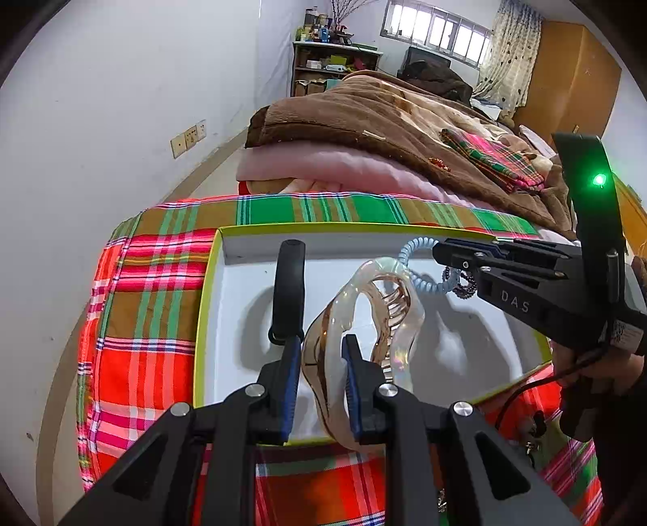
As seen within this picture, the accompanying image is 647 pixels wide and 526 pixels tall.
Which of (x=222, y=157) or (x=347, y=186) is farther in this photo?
(x=222, y=157)

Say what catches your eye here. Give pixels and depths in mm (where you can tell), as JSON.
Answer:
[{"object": "black band", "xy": [287, 283]}, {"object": "translucent hair clip", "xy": [380, 307], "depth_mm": 126}]

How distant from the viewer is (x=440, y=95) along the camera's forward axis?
1476mm

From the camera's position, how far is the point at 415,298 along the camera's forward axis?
11.3 centimetres

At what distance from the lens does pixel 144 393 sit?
125 millimetres

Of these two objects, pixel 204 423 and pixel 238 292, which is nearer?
pixel 204 423

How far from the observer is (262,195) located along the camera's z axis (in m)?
0.252

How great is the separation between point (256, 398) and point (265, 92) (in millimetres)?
1884

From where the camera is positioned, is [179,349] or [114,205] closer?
[179,349]

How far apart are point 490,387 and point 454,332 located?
6.0 cm

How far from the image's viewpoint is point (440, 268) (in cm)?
22.3

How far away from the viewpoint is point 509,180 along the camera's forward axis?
0.458 meters

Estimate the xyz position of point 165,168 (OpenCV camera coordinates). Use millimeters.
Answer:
(-629, -448, 797)

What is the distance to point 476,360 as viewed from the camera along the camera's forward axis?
0.169 metres

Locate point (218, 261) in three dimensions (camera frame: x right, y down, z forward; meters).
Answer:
(-0.078, -0.012, 0.179)

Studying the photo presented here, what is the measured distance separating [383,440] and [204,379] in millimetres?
106

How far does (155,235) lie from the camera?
0.205 m

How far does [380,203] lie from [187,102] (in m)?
1.029
